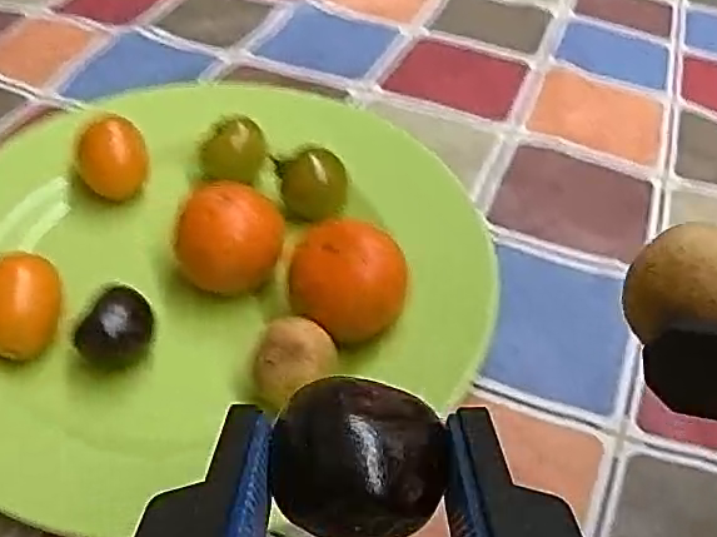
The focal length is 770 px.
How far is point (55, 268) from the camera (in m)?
0.252
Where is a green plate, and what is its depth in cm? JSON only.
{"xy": [69, 447], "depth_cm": 21.3}
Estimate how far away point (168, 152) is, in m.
0.324
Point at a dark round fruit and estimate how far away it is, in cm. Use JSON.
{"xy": [354, 453], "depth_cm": 11.2}
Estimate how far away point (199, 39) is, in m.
0.423
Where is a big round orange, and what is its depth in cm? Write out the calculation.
Pixel: (348, 272)
Opposite edges: (300, 242), (398, 314)
Apparent span = sqrt((398 - 300)**2 + (314 - 242)**2) = 122 px
Physical span ~ 3.9 cm
Depth = focal length * physical span / apparent span = 770 * 3.9 / 122 = 24.6 cm
